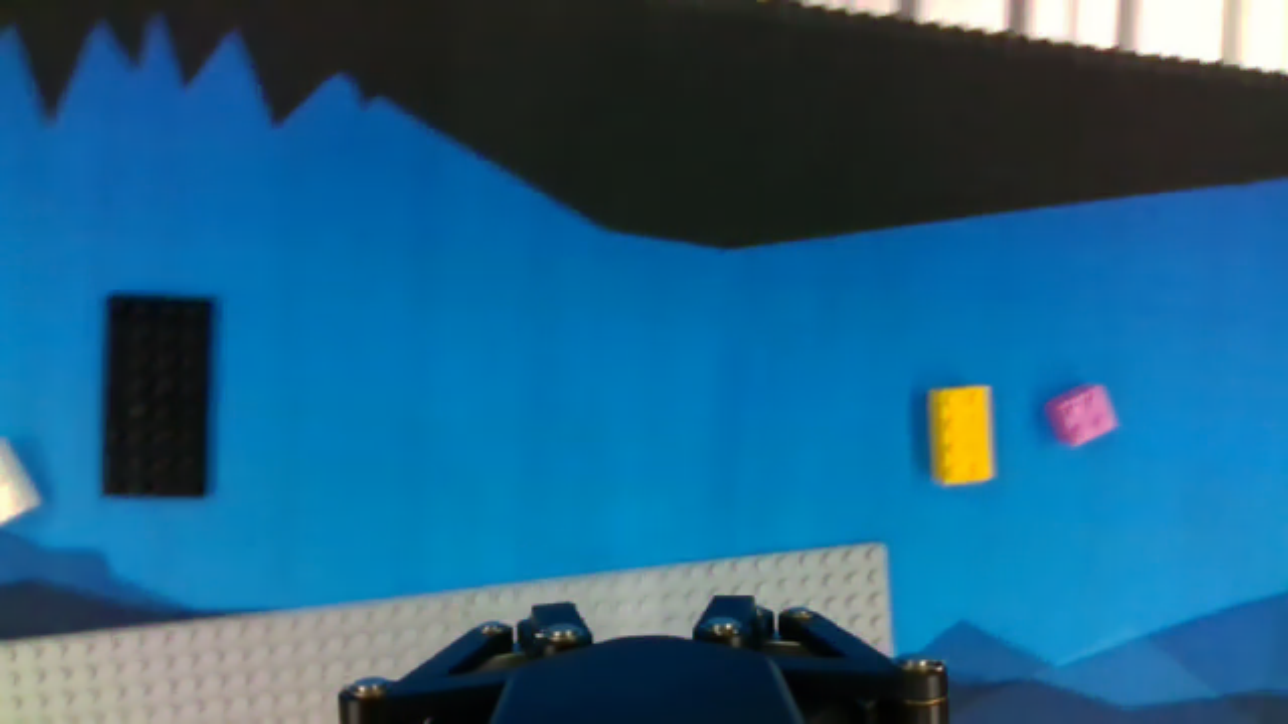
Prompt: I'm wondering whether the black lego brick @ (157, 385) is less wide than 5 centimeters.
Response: yes

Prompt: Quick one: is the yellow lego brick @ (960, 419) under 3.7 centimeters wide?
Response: yes

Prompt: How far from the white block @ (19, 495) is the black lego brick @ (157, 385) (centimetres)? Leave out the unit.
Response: 5.3

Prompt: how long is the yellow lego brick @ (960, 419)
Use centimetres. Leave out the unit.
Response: 3.3

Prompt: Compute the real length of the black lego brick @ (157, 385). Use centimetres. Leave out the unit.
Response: 6.3

